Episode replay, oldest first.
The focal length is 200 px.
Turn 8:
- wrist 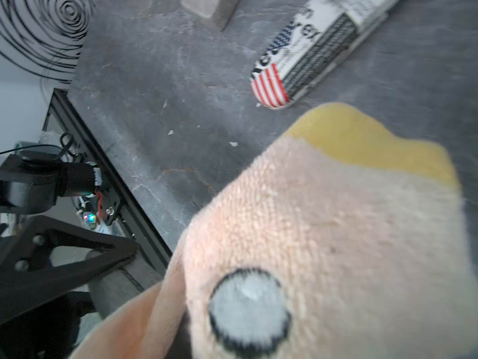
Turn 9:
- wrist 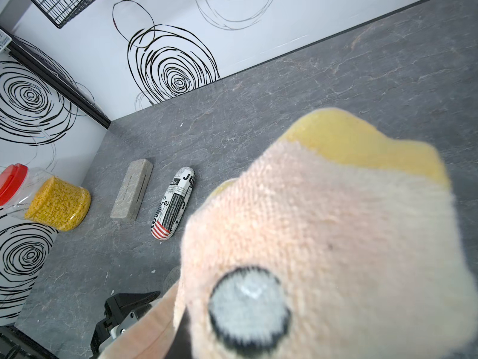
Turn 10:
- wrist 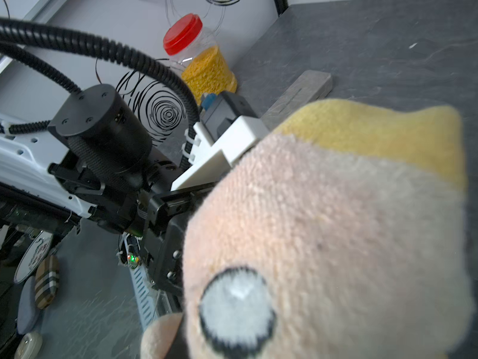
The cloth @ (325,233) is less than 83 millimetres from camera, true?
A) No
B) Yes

B

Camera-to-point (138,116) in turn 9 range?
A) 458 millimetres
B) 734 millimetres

B

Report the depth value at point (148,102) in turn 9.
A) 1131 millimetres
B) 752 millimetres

B

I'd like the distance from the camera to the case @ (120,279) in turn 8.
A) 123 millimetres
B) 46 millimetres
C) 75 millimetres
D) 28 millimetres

A

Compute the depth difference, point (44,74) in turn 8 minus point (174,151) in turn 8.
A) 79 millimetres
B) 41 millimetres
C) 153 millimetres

C

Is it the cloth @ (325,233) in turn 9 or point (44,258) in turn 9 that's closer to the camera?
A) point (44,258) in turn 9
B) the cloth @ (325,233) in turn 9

B

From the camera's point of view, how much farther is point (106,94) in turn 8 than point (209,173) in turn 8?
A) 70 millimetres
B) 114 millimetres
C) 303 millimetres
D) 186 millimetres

B

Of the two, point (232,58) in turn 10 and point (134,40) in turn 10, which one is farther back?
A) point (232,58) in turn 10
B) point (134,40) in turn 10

A

